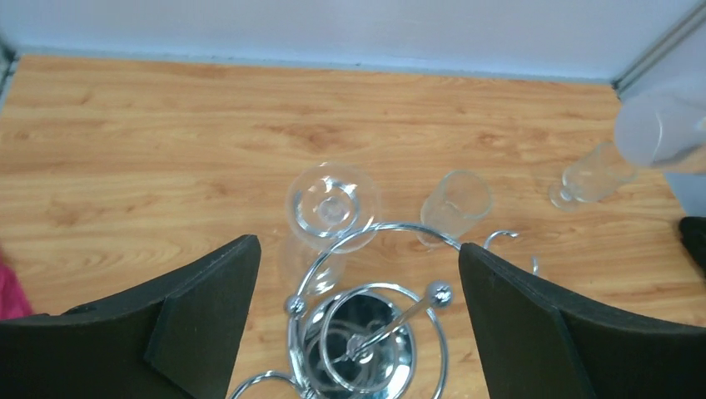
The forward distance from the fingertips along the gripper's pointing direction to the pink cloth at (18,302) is 7.6 cm.
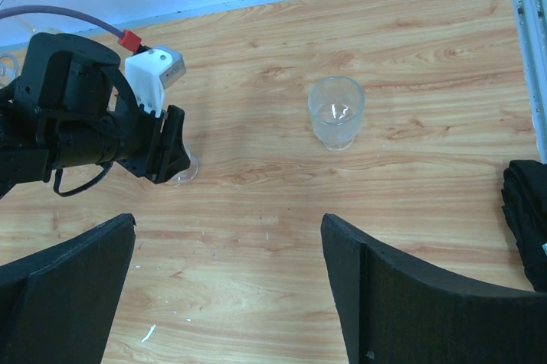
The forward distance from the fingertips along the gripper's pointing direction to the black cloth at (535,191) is 14.6 cm.
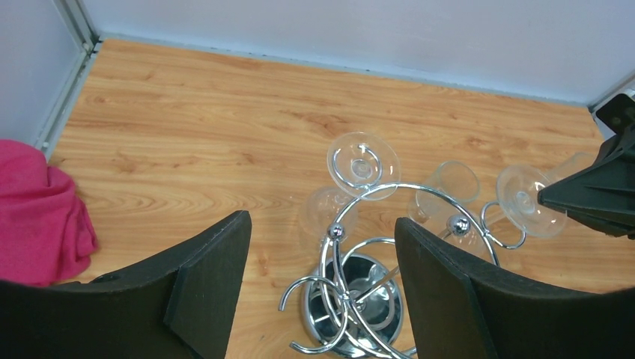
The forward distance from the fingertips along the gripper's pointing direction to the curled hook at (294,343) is 2.3 cm.
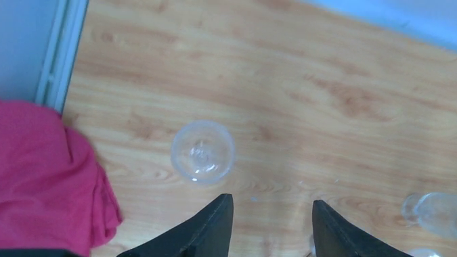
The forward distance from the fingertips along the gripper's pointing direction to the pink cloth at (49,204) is 9.8 cm.
